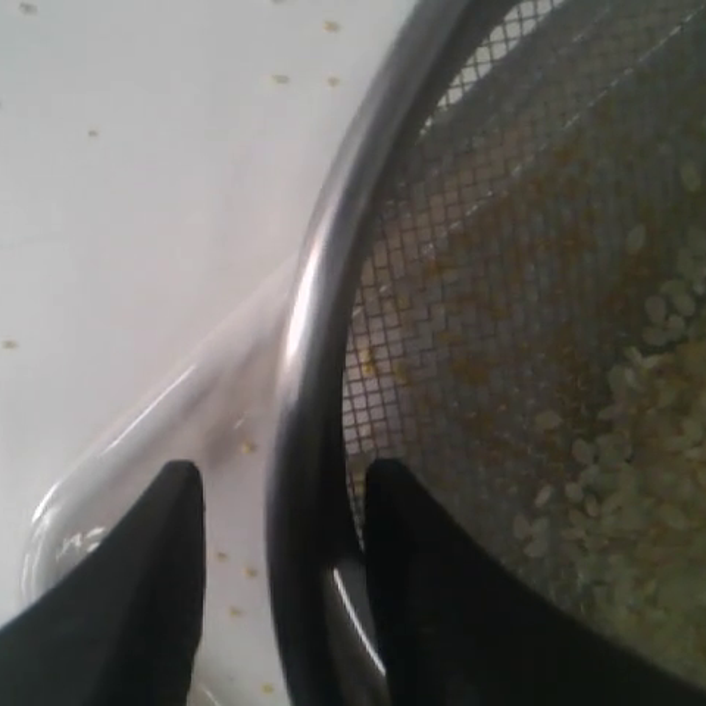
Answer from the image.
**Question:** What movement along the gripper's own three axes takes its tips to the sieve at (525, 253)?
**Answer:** Right by 0.043m, up by 0.037m, forward by 0.025m.

